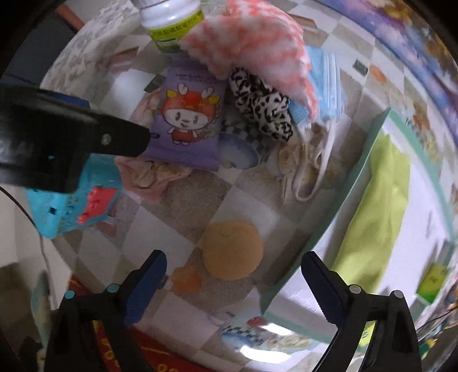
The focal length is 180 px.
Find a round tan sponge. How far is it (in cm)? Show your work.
Pixel: (232, 245)
Endpoints: (202, 254), (263, 245)
Apparent span = √((263 - 202)² + (254 - 245)²) = 62 px
True span ≈ 5.1 cm
Depth = focal length · true span / apparent span = 180 · 5.1 / 62 = 14.8 cm
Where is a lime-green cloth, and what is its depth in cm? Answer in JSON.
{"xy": [366, 248], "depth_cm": 11.4}
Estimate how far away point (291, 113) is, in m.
0.126
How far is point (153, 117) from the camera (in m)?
0.121
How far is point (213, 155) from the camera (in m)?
0.130
